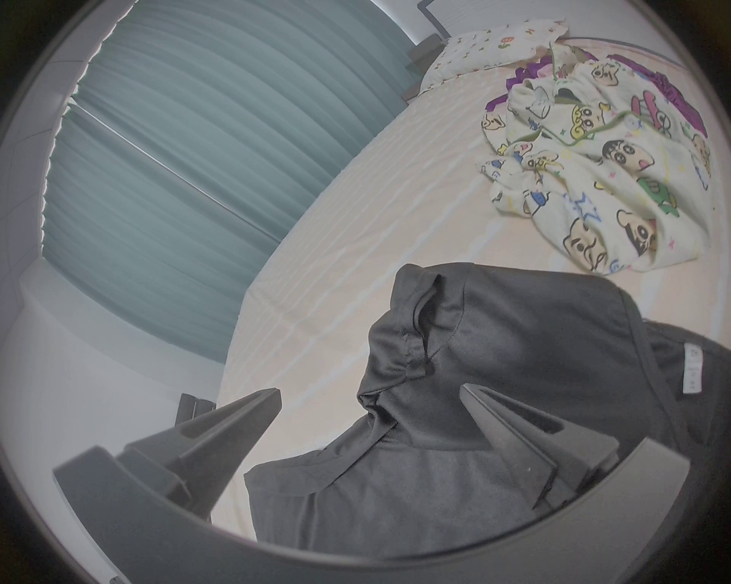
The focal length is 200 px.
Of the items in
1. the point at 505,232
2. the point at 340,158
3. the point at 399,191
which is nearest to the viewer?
the point at 505,232

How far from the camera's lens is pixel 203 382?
1601mm

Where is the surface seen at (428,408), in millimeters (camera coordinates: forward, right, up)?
(136, 49, -90)

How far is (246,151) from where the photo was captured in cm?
93.5

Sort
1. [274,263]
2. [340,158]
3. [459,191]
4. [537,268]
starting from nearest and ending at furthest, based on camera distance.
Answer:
1. [537,268]
2. [459,191]
3. [274,263]
4. [340,158]

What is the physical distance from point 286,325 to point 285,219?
1.100 m

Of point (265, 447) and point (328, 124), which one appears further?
point (328, 124)

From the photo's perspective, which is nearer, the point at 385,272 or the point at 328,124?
the point at 385,272

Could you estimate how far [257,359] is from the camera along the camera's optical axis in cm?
46.2

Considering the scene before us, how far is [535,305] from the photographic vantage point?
0.377ft

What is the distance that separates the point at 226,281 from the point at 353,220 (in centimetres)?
146.7

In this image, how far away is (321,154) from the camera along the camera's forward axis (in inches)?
42.75

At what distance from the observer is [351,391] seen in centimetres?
21.2

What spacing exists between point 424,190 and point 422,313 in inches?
9.42

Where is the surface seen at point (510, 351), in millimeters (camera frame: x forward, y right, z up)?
(117, 103, -41)

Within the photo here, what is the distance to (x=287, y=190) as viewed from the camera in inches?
45.77

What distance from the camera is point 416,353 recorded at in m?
0.154

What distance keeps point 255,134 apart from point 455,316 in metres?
1.424

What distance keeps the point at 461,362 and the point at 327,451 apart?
16.7 cm

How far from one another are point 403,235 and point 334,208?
40.6 centimetres

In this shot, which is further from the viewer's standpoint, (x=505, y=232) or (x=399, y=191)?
(x=399, y=191)

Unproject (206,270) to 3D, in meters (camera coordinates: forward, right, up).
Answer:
(1.300, -1.252, 0.177)

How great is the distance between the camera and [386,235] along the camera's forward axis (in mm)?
316
